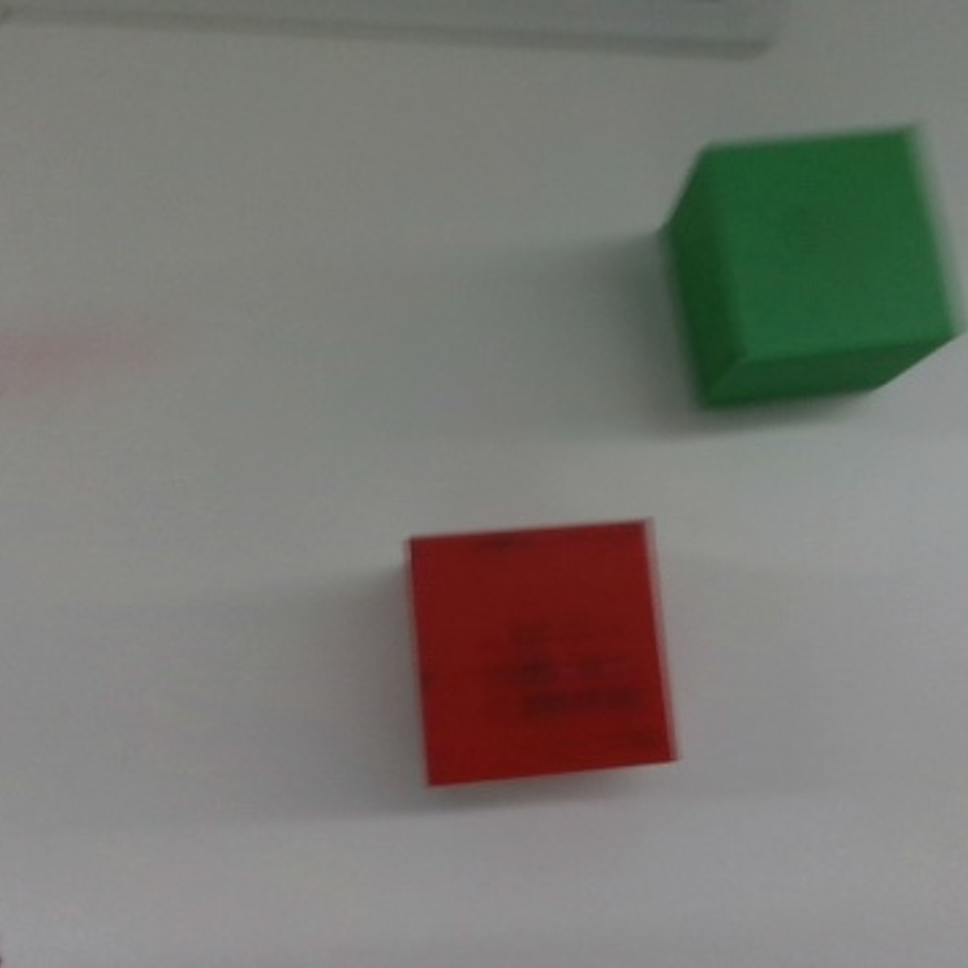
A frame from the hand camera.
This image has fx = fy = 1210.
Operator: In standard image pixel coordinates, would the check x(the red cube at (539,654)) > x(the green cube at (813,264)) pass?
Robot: no
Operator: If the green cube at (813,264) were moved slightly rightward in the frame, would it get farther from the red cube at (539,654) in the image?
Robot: yes
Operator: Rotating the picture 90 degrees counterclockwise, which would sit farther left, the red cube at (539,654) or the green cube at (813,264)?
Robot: the green cube
